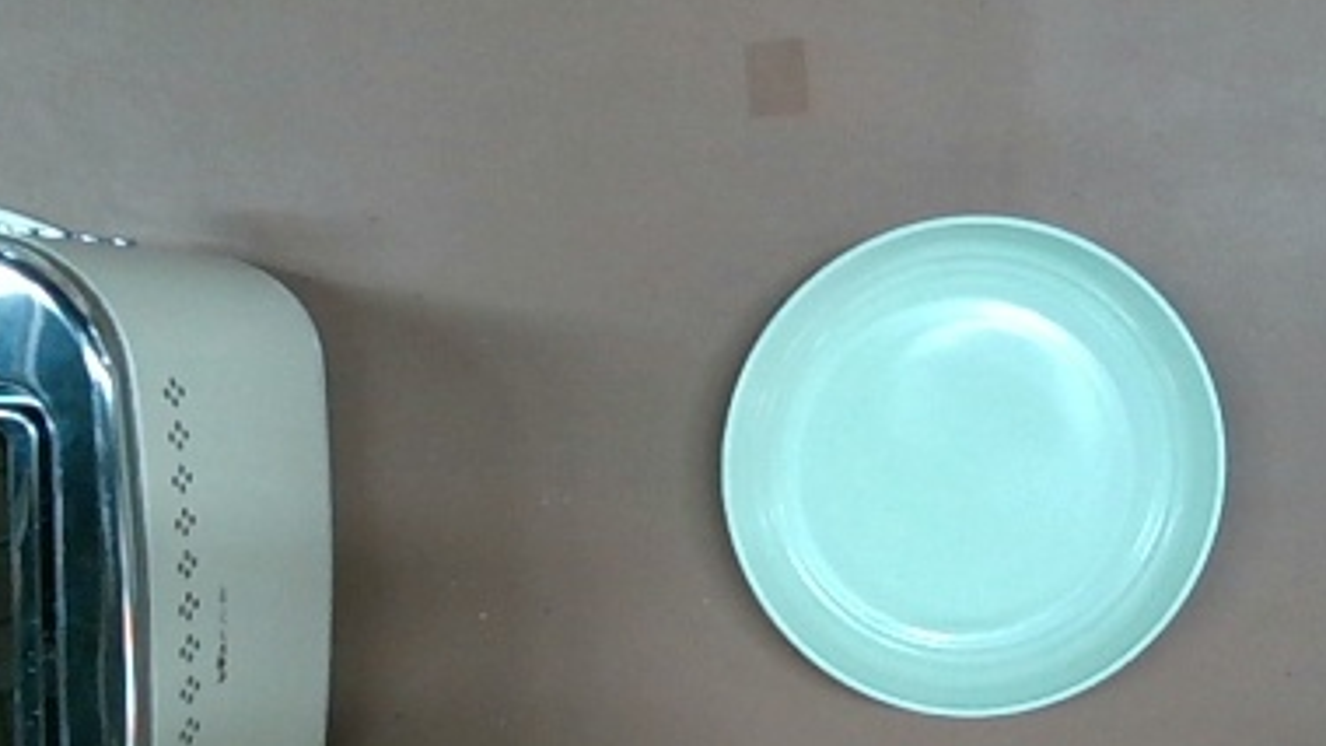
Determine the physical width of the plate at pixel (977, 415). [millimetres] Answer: ~199 millimetres.
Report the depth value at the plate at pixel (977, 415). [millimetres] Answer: ~549 millimetres.
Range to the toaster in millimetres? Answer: ~374 millimetres.
